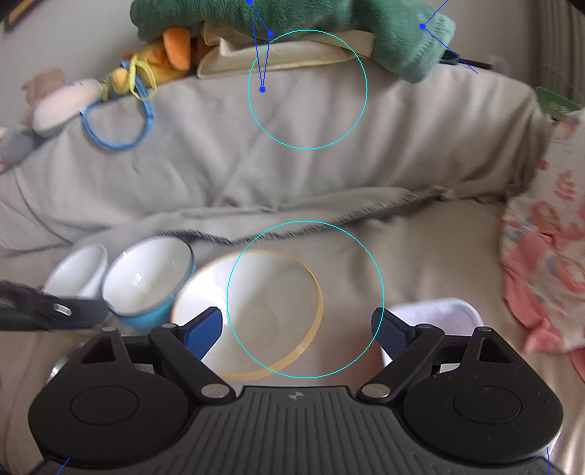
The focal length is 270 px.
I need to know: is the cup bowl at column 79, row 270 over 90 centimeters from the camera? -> No.
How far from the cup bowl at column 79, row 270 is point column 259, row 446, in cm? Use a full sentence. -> Measured in 3D, the distance from point column 259, row 446 to the cup bowl at column 79, row 270 is 48.5 centimeters.
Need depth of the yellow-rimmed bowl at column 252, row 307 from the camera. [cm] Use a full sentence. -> The yellow-rimmed bowl at column 252, row 307 is at a depth of 32.6 centimeters.
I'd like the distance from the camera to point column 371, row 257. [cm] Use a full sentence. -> The image puts point column 371, row 257 at a depth of 37.0 centimeters.
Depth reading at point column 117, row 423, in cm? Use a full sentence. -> The image puts point column 117, row 423 at a depth of 3.7 centimeters.
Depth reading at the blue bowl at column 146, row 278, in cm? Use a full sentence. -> In camera coordinates, the blue bowl at column 146, row 278 has a depth of 35.6 centimeters.
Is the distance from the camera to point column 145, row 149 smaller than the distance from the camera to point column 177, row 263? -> No.
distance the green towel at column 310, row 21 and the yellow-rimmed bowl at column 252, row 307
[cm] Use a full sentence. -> The 3D distance between the green towel at column 310, row 21 and the yellow-rimmed bowl at column 252, row 307 comes to 40.7 centimeters.
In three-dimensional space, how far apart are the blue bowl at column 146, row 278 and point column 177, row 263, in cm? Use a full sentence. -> The Euclidean distance from the blue bowl at column 146, row 278 to point column 177, row 263 measures 6.0 centimeters.
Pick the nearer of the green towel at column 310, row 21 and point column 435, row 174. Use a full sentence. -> The green towel at column 310, row 21 and point column 435, row 174 differ in depth, and the closer of them is the green towel at column 310, row 21.
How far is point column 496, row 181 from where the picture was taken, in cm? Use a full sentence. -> The distance from the camera to point column 496, row 181 is 45.2 centimeters.
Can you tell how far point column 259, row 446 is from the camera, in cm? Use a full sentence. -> By my estimate, point column 259, row 446 is 3.9 centimeters from the camera.
